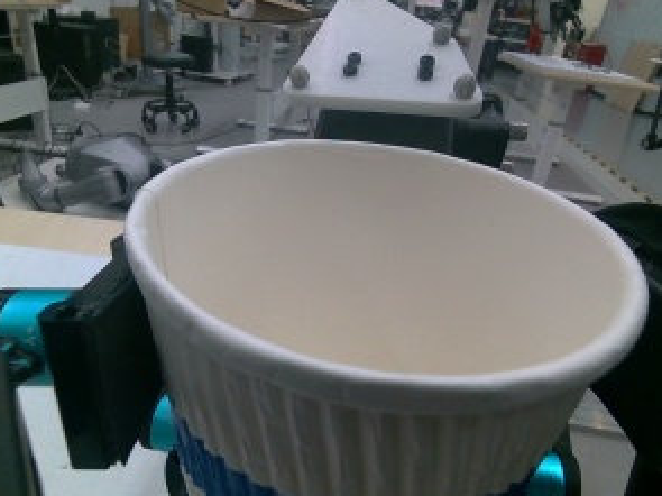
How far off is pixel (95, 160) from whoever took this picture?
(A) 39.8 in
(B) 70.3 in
B
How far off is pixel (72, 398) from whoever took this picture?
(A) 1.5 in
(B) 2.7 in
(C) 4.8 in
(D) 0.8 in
B
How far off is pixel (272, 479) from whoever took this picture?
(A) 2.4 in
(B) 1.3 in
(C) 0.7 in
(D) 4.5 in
A
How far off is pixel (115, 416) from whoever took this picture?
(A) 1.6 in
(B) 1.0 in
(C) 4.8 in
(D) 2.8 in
D
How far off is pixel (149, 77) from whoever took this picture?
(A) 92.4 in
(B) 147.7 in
B
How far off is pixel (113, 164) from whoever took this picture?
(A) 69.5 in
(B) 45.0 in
A
